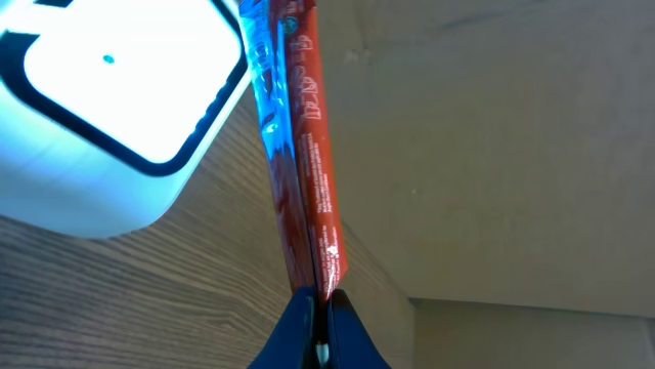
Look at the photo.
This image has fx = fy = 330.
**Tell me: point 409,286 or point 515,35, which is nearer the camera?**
Point 515,35.

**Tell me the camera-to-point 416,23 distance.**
228mm.

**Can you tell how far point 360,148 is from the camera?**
352mm.

